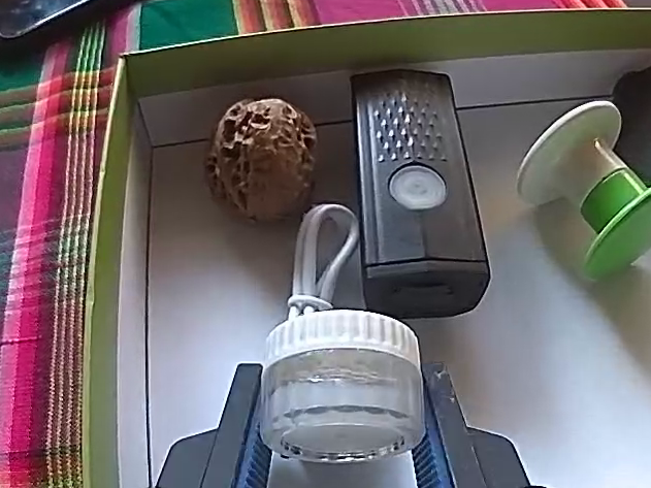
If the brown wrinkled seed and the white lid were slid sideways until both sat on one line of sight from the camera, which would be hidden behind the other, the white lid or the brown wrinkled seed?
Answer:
The brown wrinkled seed.
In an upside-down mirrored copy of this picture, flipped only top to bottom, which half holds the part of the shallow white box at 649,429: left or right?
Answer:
Right.
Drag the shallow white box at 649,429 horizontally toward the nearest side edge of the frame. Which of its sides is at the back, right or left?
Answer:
Left.
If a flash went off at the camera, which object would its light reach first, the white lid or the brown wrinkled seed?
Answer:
The white lid.
